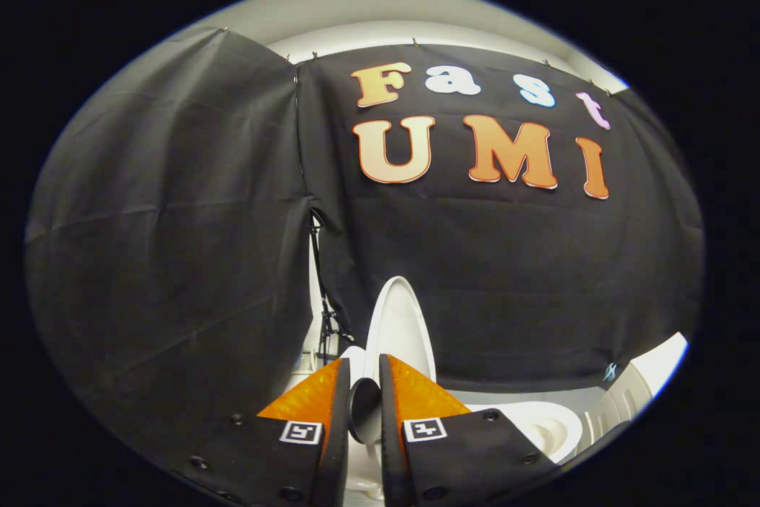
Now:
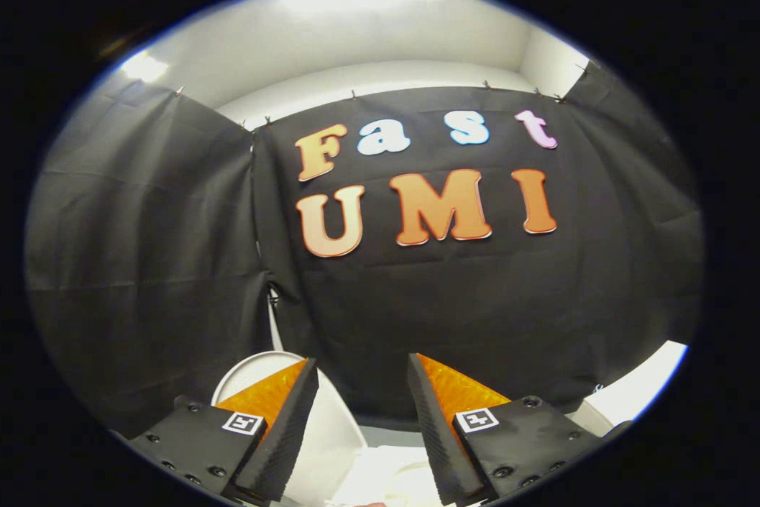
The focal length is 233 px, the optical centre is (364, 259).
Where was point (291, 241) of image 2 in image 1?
[340, 168]
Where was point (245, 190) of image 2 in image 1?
[290, 114]
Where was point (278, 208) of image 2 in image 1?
[326, 135]
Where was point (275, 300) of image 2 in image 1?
[317, 230]
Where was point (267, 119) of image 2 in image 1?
[315, 54]
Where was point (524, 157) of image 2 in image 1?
[585, 129]
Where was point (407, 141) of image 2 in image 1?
[477, 88]
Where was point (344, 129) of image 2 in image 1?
[408, 67]
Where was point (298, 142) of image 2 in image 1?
[354, 73]
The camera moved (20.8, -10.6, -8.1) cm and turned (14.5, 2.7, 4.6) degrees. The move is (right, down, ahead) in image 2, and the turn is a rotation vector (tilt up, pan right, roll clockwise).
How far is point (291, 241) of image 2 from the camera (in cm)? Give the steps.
Same point in image 1: (340, 168)
Lens distortion: too large to triangulate
Estimated depth ≈ 117.6 cm
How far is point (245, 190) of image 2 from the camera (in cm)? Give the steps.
Same point in image 1: (290, 114)
Lens distortion: too large to triangulate
Estimated depth ≈ 106.1 cm
